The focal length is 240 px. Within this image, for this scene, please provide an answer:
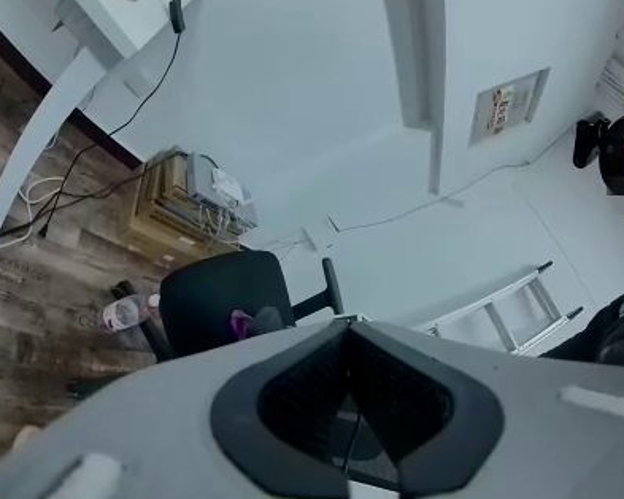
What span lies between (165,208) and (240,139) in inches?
16.88

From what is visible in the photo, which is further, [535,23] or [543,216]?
[543,216]

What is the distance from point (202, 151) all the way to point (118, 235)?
0.49 m

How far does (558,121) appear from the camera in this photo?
1106 millimetres

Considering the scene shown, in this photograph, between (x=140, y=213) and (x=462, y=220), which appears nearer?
(x=140, y=213)

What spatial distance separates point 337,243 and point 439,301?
82.2 centimetres

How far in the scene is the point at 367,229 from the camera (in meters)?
1.75

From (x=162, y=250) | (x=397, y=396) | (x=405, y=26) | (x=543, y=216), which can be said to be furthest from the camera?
(x=543, y=216)

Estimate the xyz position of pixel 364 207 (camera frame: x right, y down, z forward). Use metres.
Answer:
(0.365, -0.291, 1.634)

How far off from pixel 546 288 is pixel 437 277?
0.79 meters

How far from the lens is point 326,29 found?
62.2cm

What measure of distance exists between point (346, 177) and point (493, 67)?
95.2 cm

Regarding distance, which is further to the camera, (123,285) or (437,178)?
(437,178)

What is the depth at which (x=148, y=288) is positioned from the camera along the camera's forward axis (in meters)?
0.91

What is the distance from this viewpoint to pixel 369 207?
1652mm

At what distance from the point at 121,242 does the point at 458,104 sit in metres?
1.57

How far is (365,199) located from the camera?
1558mm

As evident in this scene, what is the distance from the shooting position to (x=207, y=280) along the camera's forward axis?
53.8 cm

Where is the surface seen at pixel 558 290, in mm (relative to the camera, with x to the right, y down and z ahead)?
(1630, 359, 1162)

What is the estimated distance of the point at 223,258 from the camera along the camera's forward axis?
623 millimetres

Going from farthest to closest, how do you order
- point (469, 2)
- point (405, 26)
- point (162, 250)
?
point (162, 250), point (405, 26), point (469, 2)

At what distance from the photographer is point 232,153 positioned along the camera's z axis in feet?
3.39

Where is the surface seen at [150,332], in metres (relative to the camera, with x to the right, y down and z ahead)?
(-0.523, 0.283, 0.720)
